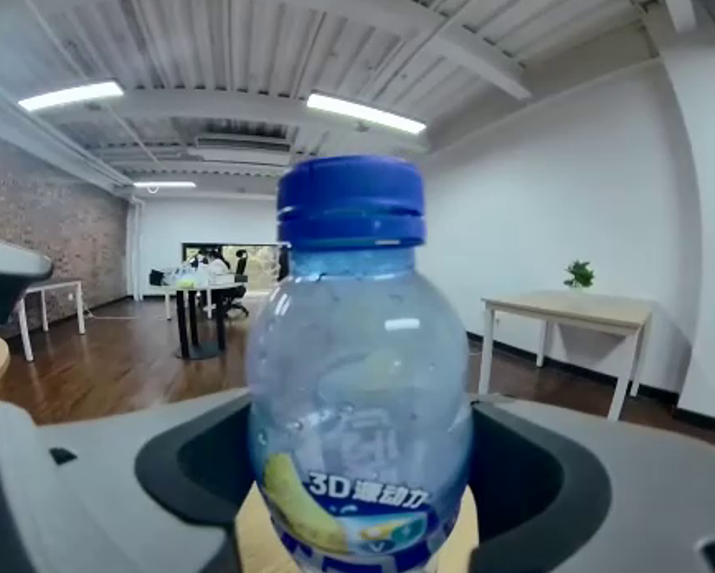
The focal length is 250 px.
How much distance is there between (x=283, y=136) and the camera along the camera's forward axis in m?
3.304

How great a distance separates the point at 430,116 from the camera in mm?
2729

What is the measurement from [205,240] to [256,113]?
11.110ft

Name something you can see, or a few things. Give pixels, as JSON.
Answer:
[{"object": "bottle", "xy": [359, 400]}]

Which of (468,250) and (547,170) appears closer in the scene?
(547,170)

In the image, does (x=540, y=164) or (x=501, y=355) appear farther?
(x=501, y=355)

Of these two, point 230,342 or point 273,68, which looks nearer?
point 273,68

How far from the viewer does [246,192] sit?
184.88 inches

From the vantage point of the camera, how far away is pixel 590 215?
1.525m

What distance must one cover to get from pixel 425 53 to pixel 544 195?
5.453 ft

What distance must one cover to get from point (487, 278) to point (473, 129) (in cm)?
169.3

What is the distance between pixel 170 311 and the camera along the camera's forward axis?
12.241 feet

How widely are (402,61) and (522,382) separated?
300.1cm

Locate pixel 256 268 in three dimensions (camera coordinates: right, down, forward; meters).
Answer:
(-2.185, -0.383, 5.217)

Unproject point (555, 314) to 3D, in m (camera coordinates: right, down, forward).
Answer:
(0.992, 0.151, 1.067)

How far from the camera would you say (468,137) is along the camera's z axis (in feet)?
8.335

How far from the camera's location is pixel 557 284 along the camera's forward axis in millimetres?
1866

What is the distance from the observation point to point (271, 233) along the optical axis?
529.4 centimetres
